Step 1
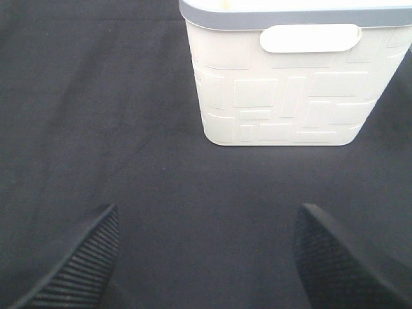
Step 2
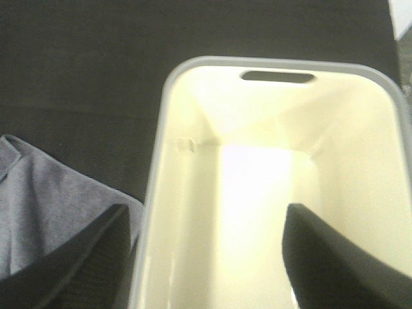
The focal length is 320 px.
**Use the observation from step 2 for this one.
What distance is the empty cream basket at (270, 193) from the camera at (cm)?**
51.6

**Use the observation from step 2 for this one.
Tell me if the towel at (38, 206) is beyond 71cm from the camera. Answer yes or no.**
No.

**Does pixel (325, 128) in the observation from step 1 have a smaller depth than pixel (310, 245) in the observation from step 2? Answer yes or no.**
No.

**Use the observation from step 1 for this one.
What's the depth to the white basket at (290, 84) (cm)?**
37.3

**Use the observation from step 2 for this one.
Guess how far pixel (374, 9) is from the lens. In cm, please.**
67.2

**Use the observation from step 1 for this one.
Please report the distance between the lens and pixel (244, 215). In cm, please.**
40.7

